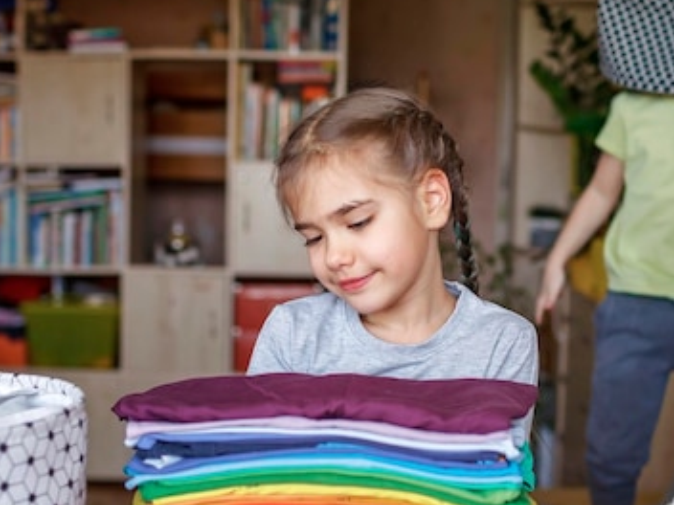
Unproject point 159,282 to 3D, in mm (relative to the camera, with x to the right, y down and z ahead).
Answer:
(-705, 119, 4518)

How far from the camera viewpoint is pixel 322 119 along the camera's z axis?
1.32 meters

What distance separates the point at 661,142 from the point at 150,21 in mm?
3246

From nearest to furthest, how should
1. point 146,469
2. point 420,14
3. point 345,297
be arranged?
1. point 146,469
2. point 345,297
3. point 420,14

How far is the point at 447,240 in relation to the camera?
416cm

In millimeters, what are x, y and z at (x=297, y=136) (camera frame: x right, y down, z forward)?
(-45, -134, 1321)

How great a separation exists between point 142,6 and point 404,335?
4.00 m

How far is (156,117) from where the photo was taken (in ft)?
15.8

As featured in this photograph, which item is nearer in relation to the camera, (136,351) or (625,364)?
(625,364)

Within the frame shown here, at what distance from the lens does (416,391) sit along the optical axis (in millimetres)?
1000

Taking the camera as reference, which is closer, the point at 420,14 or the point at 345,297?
the point at 345,297

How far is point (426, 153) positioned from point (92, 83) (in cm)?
341

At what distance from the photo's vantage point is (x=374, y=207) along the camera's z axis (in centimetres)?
124

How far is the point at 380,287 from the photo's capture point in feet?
4.14

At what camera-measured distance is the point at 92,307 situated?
456cm

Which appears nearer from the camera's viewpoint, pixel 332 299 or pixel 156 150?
pixel 332 299

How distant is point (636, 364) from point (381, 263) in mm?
1288

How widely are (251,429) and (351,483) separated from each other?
9 cm

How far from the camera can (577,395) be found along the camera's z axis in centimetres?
397

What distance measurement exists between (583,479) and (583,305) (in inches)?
24.6

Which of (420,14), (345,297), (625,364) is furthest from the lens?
(420,14)

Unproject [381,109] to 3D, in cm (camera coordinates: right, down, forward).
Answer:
(5, -17, 133)

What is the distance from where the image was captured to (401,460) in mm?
898
